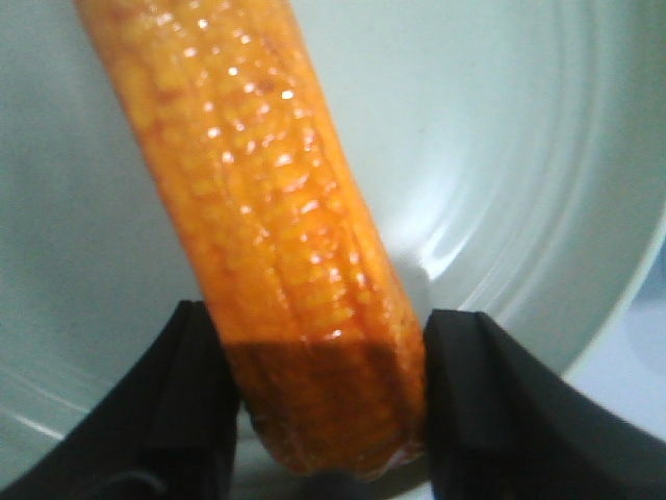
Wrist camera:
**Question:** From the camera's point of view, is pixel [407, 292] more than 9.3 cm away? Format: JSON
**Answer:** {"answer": true}

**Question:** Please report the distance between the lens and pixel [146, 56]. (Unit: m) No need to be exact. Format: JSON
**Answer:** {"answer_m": 0.08}

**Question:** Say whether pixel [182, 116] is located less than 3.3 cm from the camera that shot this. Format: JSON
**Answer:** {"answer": false}

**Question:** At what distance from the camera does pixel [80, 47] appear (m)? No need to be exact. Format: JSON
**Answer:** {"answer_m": 0.11}

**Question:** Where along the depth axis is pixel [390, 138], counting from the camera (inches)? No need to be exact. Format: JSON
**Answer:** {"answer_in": 5}

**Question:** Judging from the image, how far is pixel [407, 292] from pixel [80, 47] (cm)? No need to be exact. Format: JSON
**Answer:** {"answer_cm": 9}

